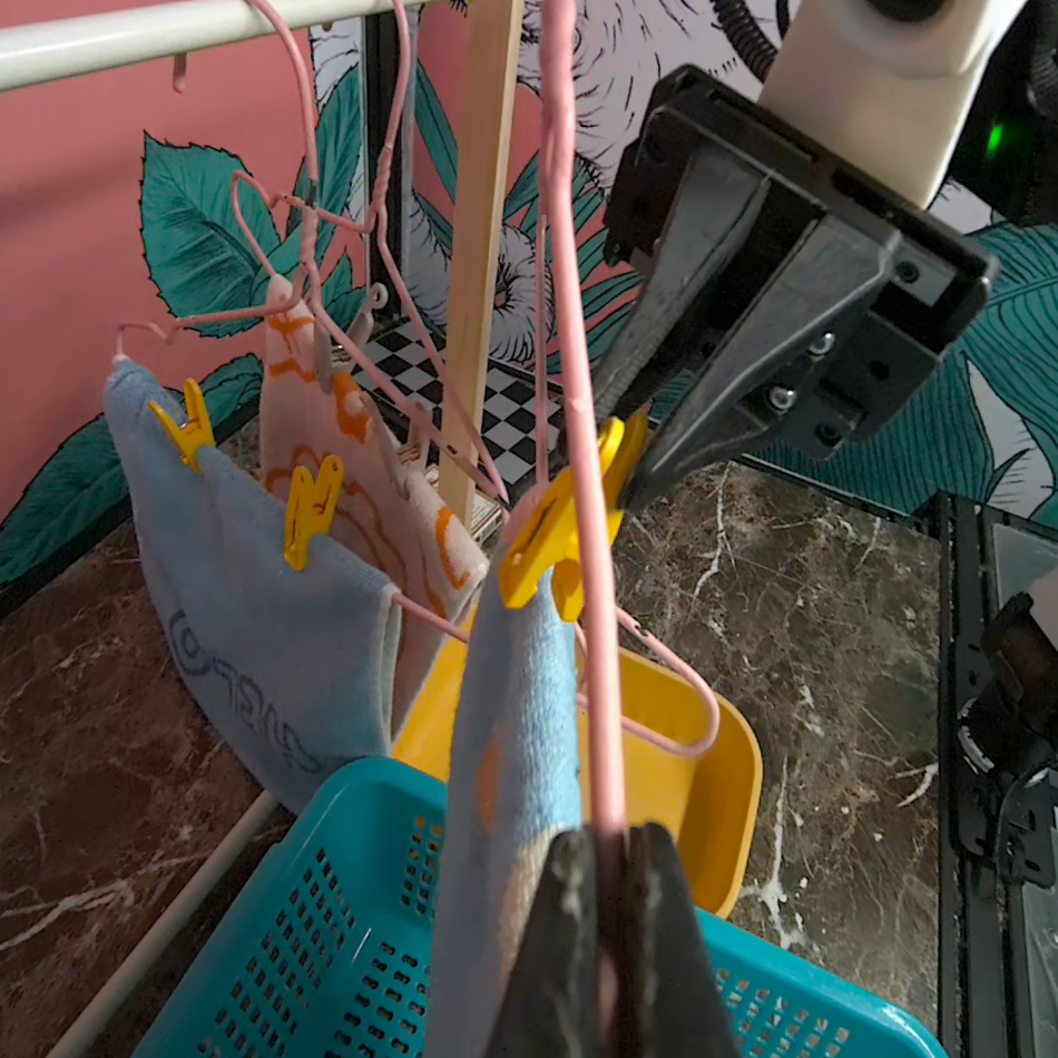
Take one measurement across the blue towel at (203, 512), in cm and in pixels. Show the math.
Real span ~ 25.4 cm
Edge pixels: (109, 378), (373, 755)
Apparent span = sqrt((373 - 109)**2 + (755 - 378)**2) = 460 px
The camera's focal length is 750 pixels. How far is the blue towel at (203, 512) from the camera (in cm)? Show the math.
Depth = focal length * real span / apparent span = 750 * 25.4 / 460 = 41.4 cm
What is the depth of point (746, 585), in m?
0.724
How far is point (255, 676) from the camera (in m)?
0.451
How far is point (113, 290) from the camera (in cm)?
62.5
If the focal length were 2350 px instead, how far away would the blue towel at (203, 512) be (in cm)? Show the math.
Depth = focal length * real span / apparent span = 2350 * 25.4 / 460 = 129.8 cm
